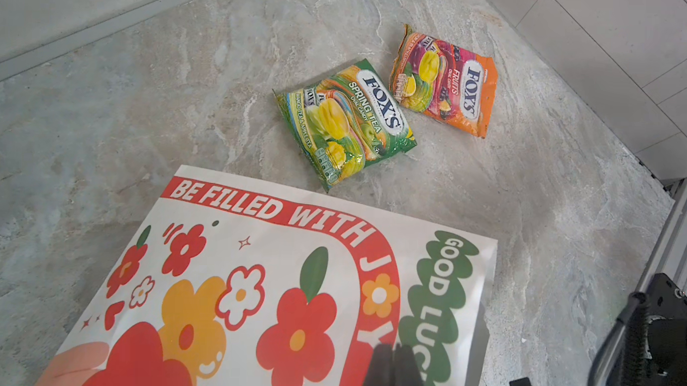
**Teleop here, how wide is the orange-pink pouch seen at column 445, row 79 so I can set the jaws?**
16.3 cm

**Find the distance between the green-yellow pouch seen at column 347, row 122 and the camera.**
41.4 cm

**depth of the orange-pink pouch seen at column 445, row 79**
48.9 cm

